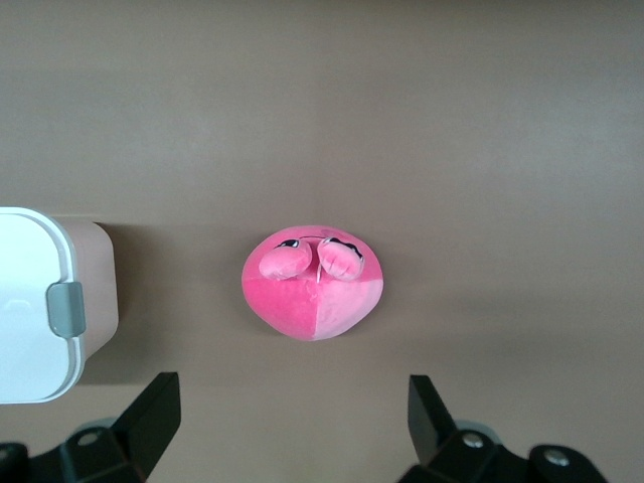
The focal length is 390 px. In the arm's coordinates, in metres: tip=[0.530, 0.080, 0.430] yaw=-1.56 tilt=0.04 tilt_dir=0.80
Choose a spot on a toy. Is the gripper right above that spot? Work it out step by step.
Toy: at (314, 281)
Going straight down, the gripper lands at: (319, 273)
Error right in the image ~ -0.007 m
Error up in the image ~ -0.010 m
Image right, in the arm's axes = (cos(yaw), sin(yaw)) = (cos(-1.56), sin(-1.56)) = (0.011, -1.000)
Image up, in the arm's axes = (-sin(yaw), cos(yaw)) = (1.000, 0.011)
Move = error right * image right + error up * image up = -0.007 * (0.011, -1.000) + (-0.010) * (1.000, 0.011) = (-0.010, 0.007) m
Target = tip + move = (0.530, 0.080) + (-0.010, 0.007) = (0.520, 0.087) m
Length of the move = sqrt((-0.010)**2 + 0.007**2) = 0.012 m
Lined up (within 0.02 m)? 0.012 < 0.02, so yes
